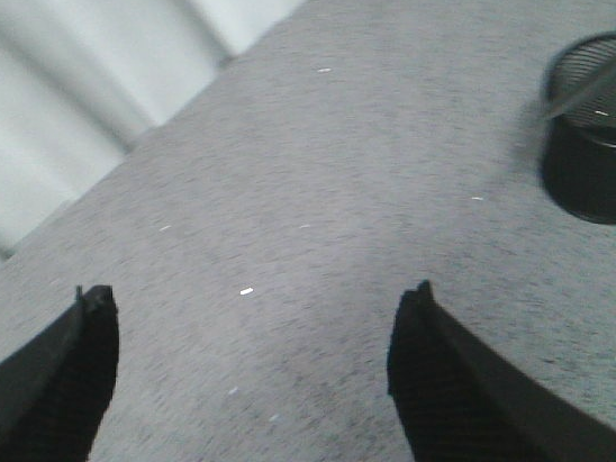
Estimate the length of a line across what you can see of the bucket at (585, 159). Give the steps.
True size: about 12.2 cm
Edge pixels: (577, 41), (577, 217)
Size in the image = 217 - 41 = 176 px
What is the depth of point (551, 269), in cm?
37.8
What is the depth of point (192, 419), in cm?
39.8
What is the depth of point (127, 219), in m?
0.513
